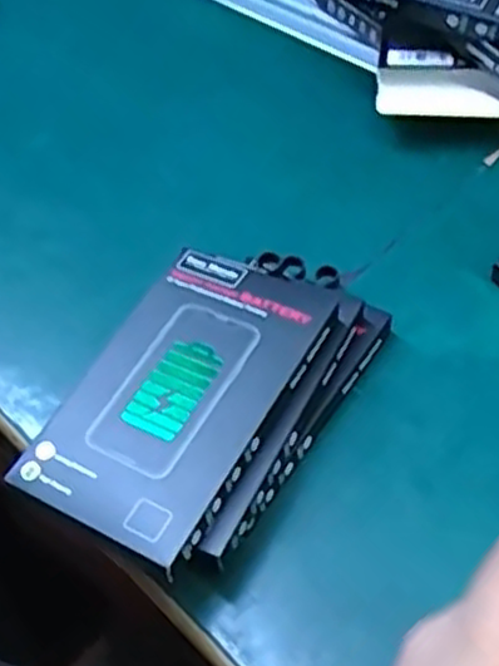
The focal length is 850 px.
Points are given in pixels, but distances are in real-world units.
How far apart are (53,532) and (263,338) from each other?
465 mm

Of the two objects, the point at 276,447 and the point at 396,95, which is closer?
the point at 276,447

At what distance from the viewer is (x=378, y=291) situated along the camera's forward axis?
1.342 feet

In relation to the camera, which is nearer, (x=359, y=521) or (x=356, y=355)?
(x=359, y=521)

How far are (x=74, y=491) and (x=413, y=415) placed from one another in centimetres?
14.6

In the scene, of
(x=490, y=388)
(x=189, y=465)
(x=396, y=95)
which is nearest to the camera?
(x=189, y=465)

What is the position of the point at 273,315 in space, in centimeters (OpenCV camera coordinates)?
(1.0, -0.7, 35.3)

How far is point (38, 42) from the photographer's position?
0.577 metres

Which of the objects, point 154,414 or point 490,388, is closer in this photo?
point 154,414

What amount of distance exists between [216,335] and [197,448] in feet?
0.177

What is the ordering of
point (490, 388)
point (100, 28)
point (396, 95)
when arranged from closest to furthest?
point (490, 388)
point (396, 95)
point (100, 28)

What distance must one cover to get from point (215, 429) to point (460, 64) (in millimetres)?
253

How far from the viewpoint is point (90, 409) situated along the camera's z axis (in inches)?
13.17

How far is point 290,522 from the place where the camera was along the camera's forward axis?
0.345 metres

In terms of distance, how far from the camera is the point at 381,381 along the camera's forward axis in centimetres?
37.7

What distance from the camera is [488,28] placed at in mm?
437

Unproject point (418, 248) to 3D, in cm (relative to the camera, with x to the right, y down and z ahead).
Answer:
(8.1, -4.0, 42.7)

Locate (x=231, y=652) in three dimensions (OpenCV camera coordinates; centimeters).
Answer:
(-0.7, 11.9, 31.0)

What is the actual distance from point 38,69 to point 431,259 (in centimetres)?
29.7

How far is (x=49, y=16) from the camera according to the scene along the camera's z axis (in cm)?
58.4

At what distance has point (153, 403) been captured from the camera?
1.090 feet

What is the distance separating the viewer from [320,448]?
36.0 cm

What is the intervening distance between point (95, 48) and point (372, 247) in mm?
247
